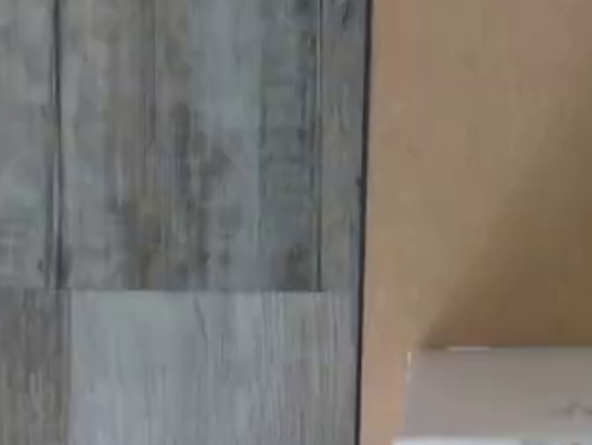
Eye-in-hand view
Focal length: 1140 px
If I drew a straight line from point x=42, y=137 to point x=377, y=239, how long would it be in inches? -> approx. 5.5 inches
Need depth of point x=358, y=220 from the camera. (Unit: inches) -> approx. 14.8 inches
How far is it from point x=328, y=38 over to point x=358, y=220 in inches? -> approx. 2.4 inches
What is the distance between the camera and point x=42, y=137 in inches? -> approx. 15.2 inches
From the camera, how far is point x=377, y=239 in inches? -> approx. 11.8 inches
